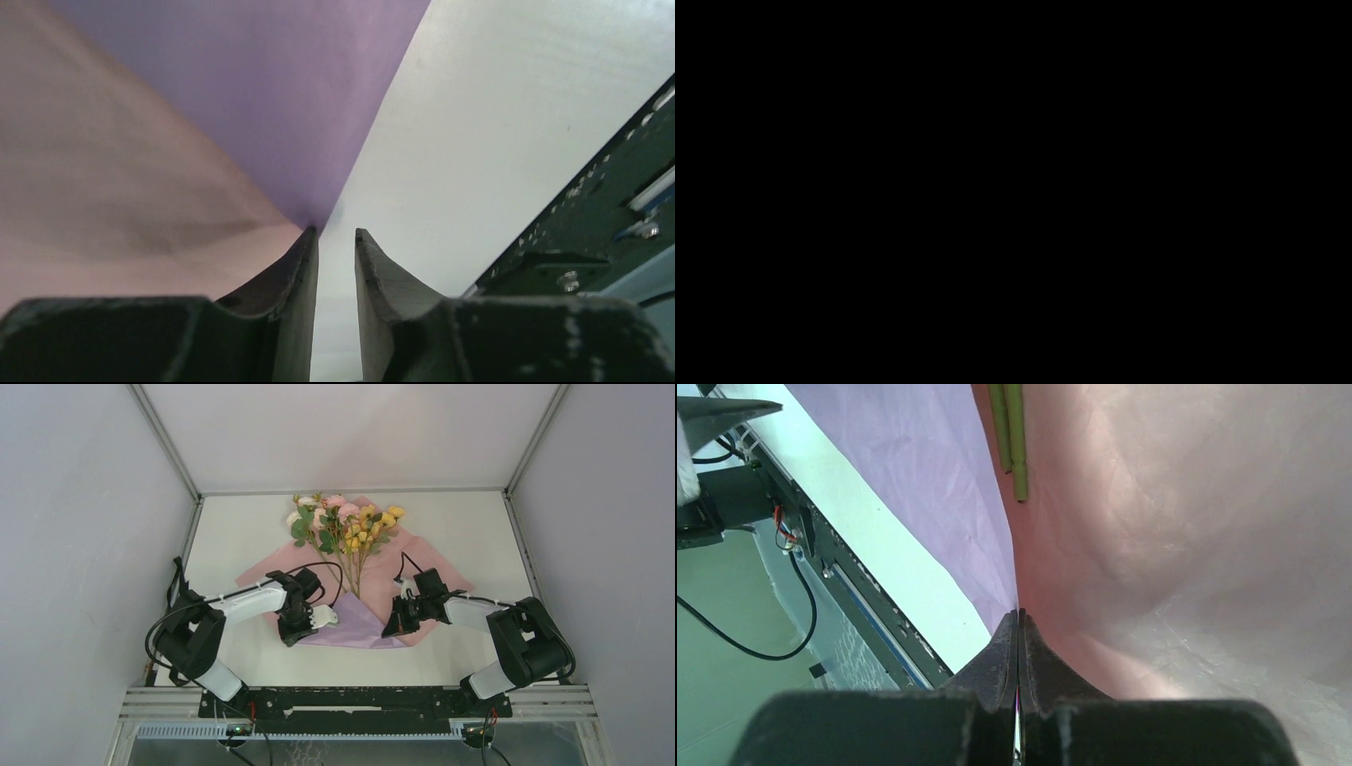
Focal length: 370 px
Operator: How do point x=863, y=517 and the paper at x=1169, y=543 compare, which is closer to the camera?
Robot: the paper at x=1169, y=543
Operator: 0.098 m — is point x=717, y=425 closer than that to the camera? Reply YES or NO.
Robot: NO
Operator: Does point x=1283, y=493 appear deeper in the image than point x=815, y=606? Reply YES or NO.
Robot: NO
